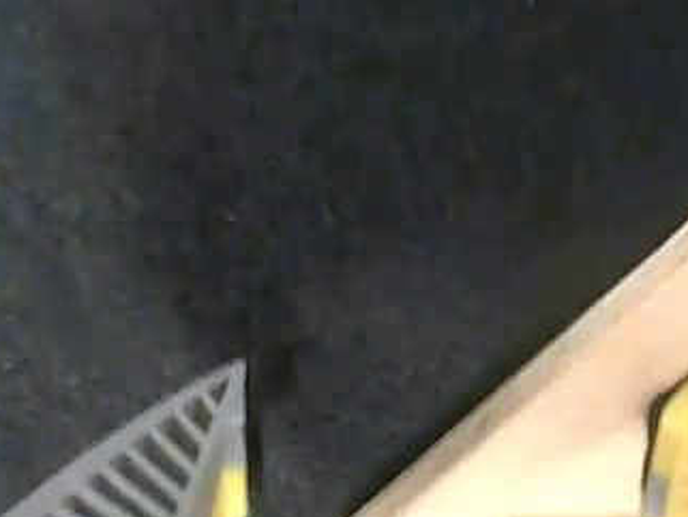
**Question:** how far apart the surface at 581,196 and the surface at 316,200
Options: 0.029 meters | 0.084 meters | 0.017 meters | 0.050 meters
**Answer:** 0.029 meters

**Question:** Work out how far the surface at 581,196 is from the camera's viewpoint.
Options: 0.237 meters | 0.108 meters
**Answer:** 0.108 meters

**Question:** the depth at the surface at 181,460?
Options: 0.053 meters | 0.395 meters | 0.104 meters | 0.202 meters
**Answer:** 0.104 meters

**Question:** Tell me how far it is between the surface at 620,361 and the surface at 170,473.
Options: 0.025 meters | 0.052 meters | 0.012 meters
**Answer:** 0.052 meters

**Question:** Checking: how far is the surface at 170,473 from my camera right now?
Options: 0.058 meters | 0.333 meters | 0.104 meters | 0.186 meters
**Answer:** 0.104 meters

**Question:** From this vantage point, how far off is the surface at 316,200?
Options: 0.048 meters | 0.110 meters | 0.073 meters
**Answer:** 0.110 meters

